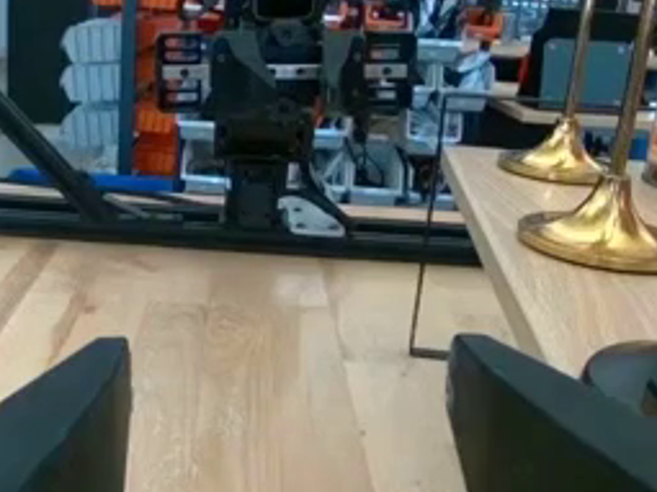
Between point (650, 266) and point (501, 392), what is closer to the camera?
point (501, 392)

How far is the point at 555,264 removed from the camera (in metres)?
0.334

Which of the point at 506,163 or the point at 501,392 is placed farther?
the point at 506,163

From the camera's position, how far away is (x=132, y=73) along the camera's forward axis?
2858mm

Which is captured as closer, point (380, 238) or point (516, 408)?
point (516, 408)

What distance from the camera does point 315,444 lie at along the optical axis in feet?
1.537

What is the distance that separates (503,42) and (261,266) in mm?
2211

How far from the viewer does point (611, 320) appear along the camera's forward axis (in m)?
0.282

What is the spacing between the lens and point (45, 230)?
74.6 cm

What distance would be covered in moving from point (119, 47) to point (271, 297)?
2439 mm

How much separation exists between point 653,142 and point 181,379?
1.004ft

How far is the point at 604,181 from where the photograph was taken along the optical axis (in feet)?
1.174

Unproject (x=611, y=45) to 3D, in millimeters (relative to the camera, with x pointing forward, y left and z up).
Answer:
(2317, -734, 532)

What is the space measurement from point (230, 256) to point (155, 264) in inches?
2.76

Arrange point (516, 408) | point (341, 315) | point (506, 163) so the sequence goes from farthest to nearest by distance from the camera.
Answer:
point (341, 315) → point (506, 163) → point (516, 408)

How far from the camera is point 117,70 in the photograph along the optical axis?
2.918 m

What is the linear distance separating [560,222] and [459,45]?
6.923ft

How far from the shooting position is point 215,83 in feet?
1.899

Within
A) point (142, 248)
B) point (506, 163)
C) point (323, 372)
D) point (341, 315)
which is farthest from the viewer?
point (142, 248)

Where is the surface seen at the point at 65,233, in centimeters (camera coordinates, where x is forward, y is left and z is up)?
(74.7, 24.3, 1.2)

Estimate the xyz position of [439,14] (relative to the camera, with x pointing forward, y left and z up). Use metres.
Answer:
(2.389, -0.299, 0.649)

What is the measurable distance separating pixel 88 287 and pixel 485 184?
0.340 m

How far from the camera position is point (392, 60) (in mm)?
607
